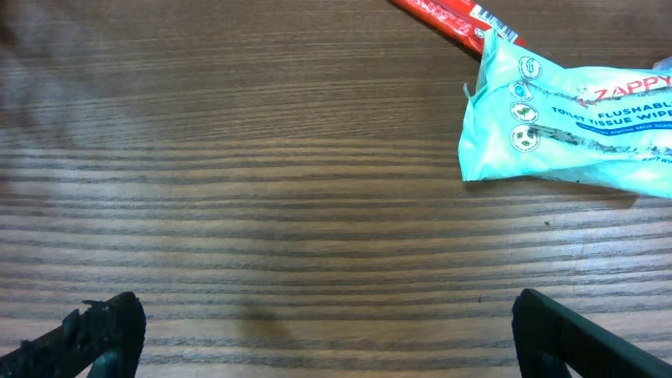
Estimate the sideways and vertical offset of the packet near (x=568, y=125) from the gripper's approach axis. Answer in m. 0.117 meters to the right, 0.026 meters up.
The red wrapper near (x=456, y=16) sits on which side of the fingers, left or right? Right.
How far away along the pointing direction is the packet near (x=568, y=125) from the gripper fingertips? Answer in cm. 9.6 centimeters.
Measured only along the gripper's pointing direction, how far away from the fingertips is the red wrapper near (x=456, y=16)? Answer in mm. 160 millimeters.
